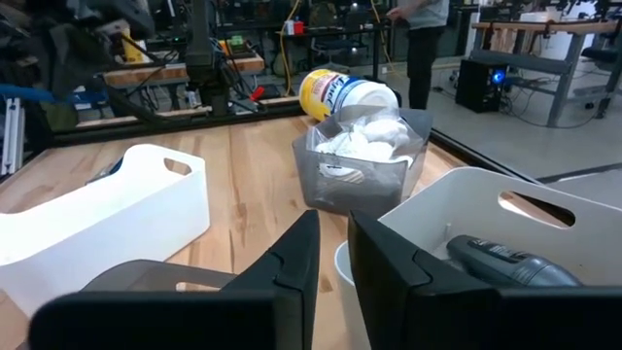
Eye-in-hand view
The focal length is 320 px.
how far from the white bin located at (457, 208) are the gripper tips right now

~25.0 cm.

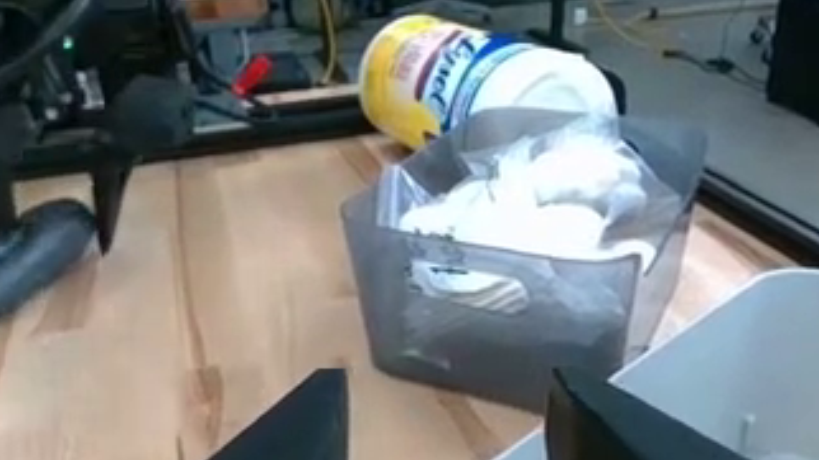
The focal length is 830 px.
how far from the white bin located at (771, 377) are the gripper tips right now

~25.3 cm.

